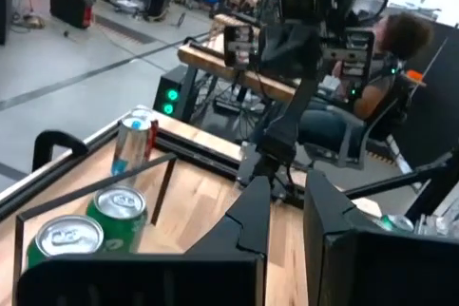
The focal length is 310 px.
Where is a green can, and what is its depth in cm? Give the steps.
Pixel: (118, 205)
Edge pixels: (94, 219), (146, 219)
Size in pixels = 146 - 94 = 52 px
Physical size ≈ 5.4 cm
Distance from the camera = focal length × physical size / size in pixels = 310 × 5.4 / 52 = 32.2 cm
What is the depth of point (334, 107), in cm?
204.3
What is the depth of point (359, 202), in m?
0.836
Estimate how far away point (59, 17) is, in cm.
406.7
